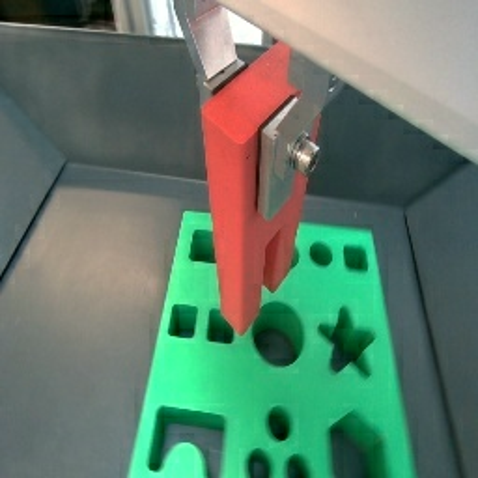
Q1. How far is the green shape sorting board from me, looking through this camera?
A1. 262 mm

